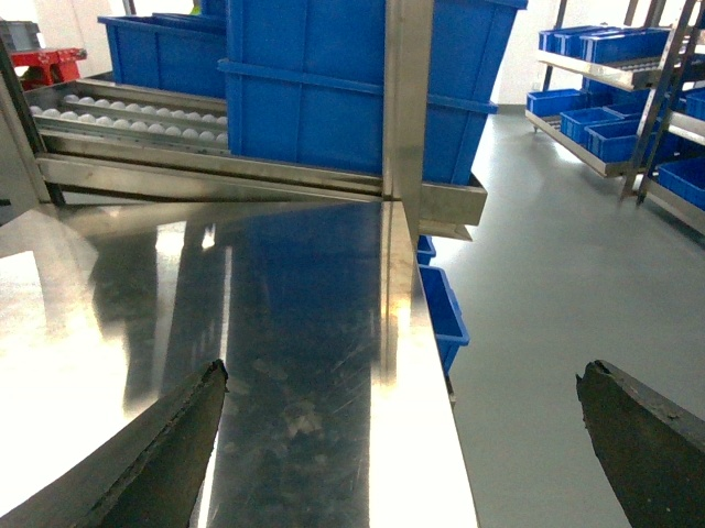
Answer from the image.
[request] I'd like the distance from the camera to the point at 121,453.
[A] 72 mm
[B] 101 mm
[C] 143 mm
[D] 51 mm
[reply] [A] 72 mm
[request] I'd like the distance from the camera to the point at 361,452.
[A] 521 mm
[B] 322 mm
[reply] [B] 322 mm
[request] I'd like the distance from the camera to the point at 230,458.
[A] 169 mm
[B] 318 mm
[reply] [B] 318 mm
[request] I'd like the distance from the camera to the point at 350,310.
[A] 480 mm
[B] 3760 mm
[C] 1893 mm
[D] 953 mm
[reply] [A] 480 mm
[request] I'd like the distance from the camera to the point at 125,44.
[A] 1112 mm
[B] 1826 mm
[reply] [A] 1112 mm
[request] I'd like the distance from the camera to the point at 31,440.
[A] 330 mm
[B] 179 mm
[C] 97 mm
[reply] [A] 330 mm
